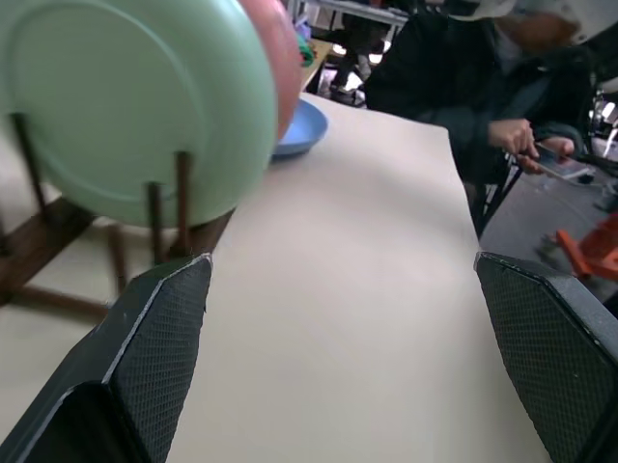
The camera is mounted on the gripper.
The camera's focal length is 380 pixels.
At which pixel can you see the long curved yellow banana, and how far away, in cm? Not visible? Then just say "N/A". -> N/A
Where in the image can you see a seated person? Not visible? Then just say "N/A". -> column 502, row 87
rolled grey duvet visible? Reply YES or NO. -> NO
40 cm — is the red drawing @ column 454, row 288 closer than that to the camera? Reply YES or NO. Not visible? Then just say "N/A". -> N/A
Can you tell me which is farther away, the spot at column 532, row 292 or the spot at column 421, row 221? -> the spot at column 421, row 221
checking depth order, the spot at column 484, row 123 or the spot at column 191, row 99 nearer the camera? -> the spot at column 191, row 99
